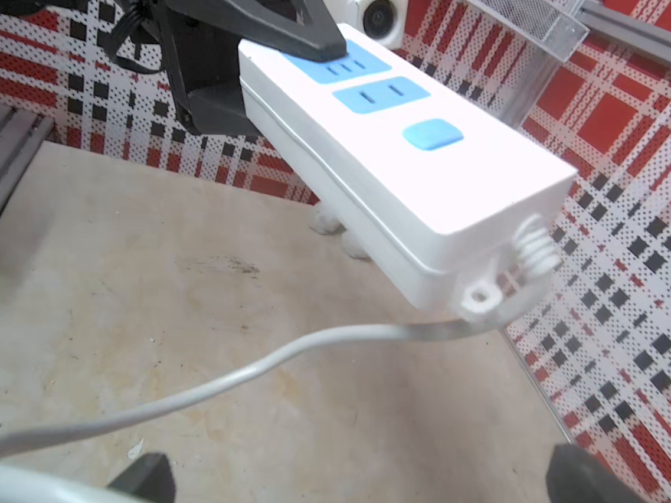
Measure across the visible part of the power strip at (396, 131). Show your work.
Actual span ≈ 6.2 cm
Edges: (340, 220), (430, 78)
Span in the image = sqrt((430 - 340)^2 + (220 - 78)^2) = 168 px
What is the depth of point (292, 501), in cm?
35.2
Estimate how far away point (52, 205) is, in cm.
47.2
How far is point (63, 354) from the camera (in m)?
0.356
